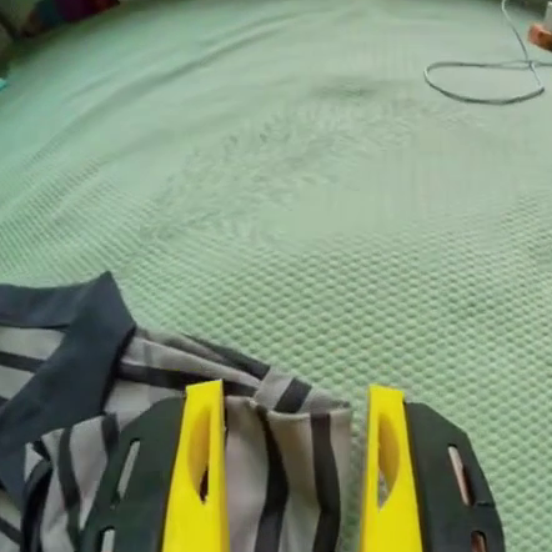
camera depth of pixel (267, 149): 36.4 cm
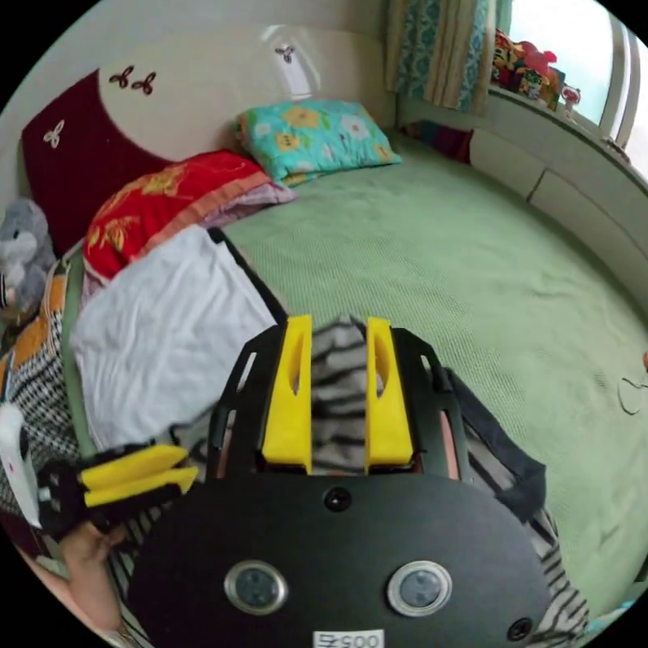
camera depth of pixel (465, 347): 34.0 cm
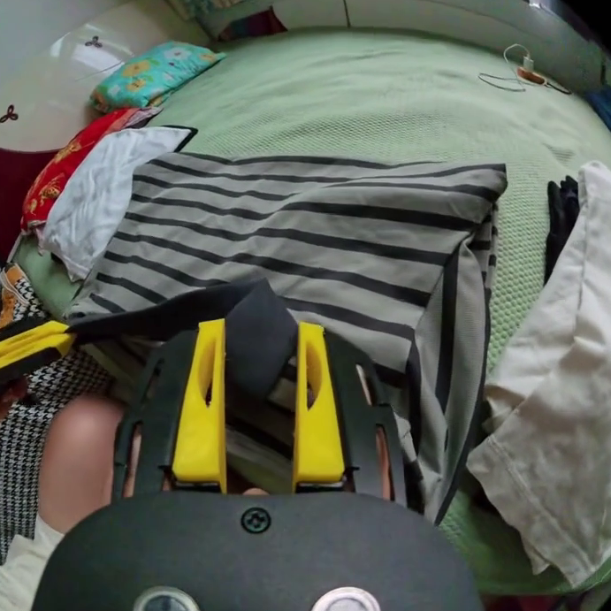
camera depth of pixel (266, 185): 35.0 cm
